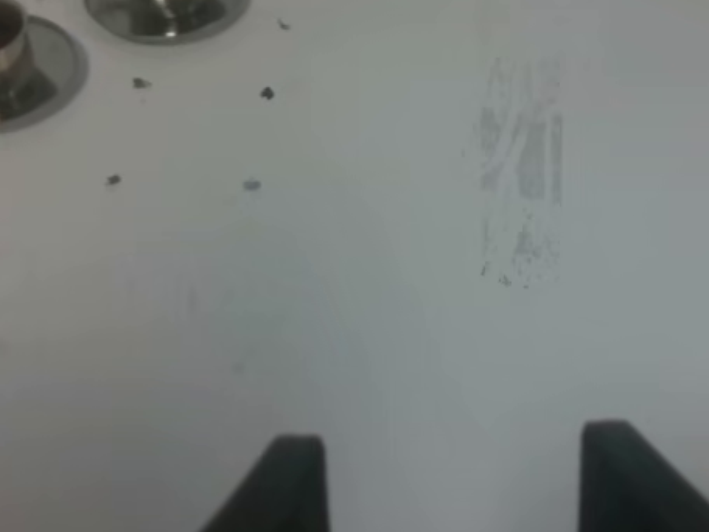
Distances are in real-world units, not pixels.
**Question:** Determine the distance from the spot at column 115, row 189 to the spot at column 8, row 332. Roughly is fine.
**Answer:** 93 mm

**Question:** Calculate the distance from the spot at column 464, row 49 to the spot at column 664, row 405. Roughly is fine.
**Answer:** 250 mm

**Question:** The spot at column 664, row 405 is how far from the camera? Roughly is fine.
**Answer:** 398 mm

